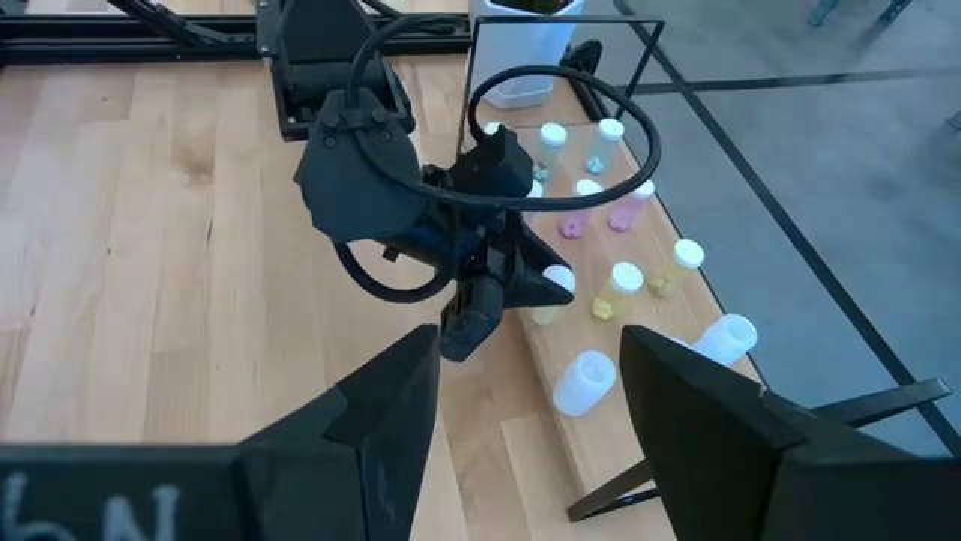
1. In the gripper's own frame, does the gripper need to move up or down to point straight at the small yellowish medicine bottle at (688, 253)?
down
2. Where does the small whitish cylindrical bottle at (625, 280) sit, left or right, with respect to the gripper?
right
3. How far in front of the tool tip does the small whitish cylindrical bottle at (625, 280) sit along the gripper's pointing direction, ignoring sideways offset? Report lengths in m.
0.272 m
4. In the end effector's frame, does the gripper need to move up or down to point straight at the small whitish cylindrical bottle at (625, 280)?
down
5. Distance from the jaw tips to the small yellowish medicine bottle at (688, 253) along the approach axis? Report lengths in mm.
306 mm
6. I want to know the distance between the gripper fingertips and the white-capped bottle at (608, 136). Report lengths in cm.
44.4 cm
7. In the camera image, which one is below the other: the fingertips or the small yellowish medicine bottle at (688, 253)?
the fingertips
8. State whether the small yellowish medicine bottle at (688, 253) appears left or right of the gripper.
right
